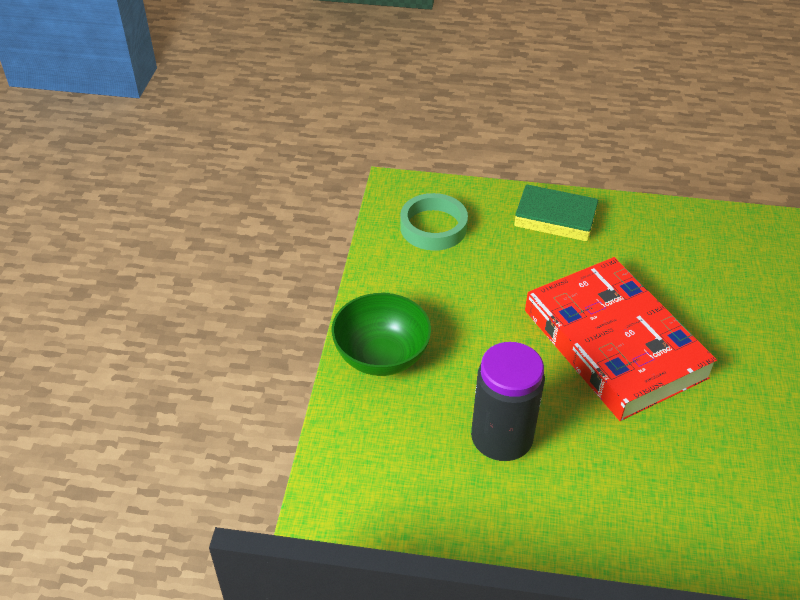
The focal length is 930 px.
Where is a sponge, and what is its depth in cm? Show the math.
Pixel: (556, 212)
Edges: (519, 204), (593, 220)
Apparent size = √((593 − 519)² + (220 − 204)²) = 76 px
Actual size ≈ 10.6 cm
Depth = focal length × actual size ÷ apparent size = 930 × 10.6 ÷ 76 = 129.7 cm
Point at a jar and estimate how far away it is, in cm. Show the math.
Pixel: (507, 401)
Edges: (475, 397), (539, 405)
Apparent size = √((539 − 475)² + (405 − 397)²) = 64 px
Actual size ≈ 6.9 cm
Depth = focal length × actual size ÷ apparent size = 930 × 6.9 ÷ 64 = 100.3 cm
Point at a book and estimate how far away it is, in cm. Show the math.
Pixel: (619, 337)
Edges: (569, 275), (672, 395)
Apparent size = √((672 − 569)² + (395 − 275)²) = 158 px
Actual size ≈ 20.7 cm
Depth = focal length × actual size ÷ apparent size = 930 × 20.7 ÷ 158 = 121.8 cm
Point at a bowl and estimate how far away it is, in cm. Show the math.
Pixel: (381, 333)
Edges: (332, 334), (430, 334)
Apparent size = 430 − 332 = 98 px
Actual size ≈ 12.2 cm
Depth = focal length × actual size ÷ apparent size = 930 × 12.2 ÷ 98 = 115.8 cm
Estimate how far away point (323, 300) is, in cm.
237.2
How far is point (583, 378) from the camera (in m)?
1.160
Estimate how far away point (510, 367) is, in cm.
99.7
